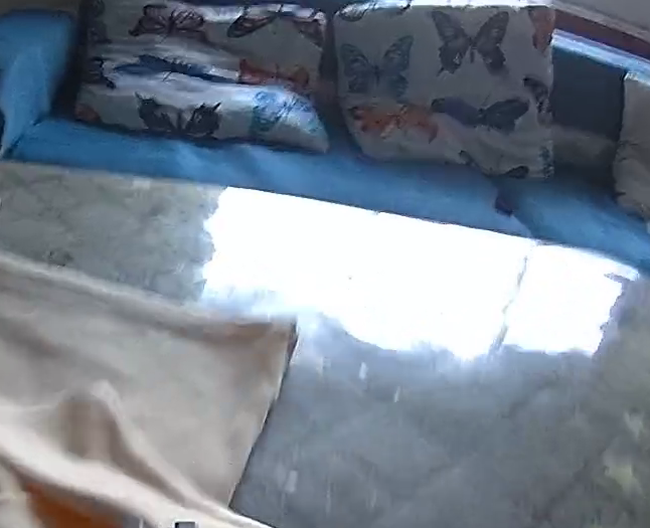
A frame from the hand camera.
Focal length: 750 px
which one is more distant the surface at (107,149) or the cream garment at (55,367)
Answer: The surface at (107,149).
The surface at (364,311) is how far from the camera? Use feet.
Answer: 1.6 feet.
